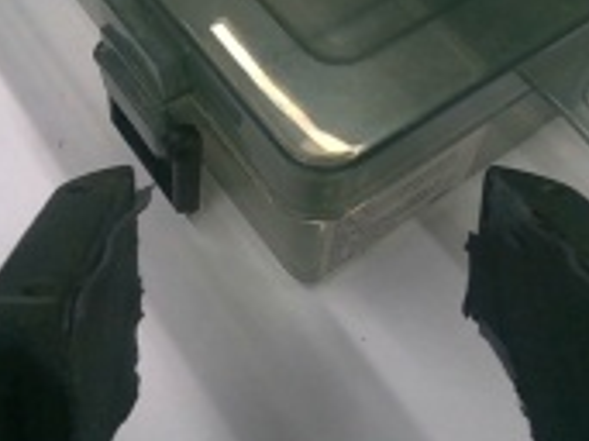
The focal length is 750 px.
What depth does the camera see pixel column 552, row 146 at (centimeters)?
about 15.6 cm
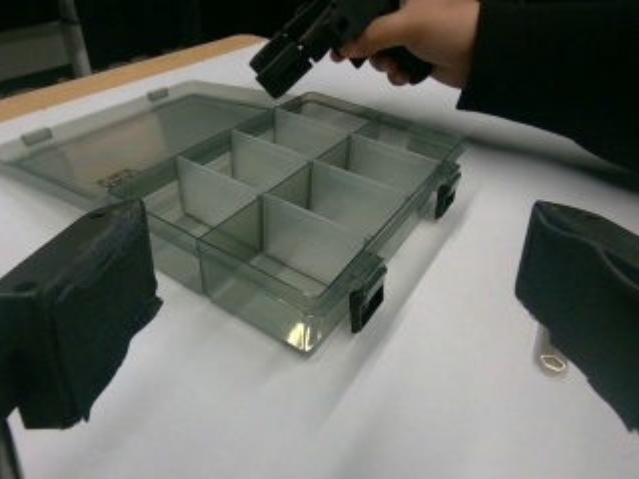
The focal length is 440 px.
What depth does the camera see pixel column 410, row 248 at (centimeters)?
about 27.1 cm
